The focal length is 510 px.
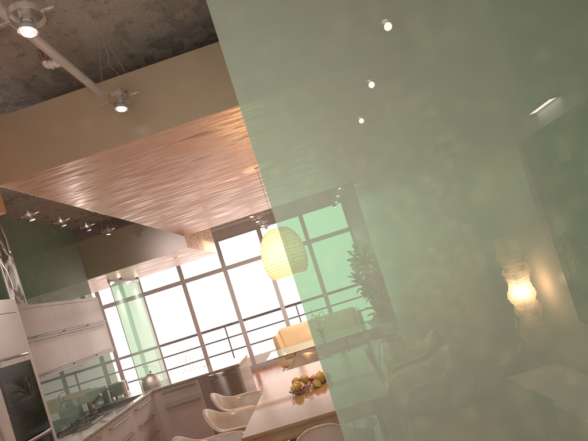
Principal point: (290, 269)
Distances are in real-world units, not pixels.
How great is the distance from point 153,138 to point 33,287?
12.3ft

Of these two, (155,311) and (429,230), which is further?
(155,311)

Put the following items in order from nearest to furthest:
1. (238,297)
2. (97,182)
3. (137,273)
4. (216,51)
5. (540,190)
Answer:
(540,190), (216,51), (97,182), (137,273), (238,297)

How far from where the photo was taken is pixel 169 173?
3930mm

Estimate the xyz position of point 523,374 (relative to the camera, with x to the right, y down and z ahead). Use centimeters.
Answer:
(86, 38, 187)

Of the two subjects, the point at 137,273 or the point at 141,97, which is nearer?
the point at 141,97

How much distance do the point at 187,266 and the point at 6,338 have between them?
775cm

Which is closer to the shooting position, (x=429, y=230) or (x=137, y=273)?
(x=429, y=230)

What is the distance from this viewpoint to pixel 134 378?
1185 centimetres

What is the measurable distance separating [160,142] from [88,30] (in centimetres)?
71

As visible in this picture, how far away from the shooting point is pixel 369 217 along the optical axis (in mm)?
1900

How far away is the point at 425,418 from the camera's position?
188 centimetres

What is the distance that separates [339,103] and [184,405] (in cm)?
548

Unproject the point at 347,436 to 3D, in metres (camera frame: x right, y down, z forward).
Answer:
(0.21, 0.63, 1.90)

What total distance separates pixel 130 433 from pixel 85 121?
12.5 ft

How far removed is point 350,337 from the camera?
1.90 meters

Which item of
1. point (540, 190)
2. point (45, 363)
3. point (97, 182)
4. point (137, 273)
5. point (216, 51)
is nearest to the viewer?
point (540, 190)

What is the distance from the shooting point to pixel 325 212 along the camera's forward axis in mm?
1909

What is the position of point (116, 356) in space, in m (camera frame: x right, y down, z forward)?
(-4.08, 2.04, 11.87)

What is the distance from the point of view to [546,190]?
73.4 inches

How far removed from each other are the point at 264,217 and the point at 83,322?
616 cm

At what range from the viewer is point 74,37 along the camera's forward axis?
2873 millimetres

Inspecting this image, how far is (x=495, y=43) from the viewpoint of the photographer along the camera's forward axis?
1877 millimetres
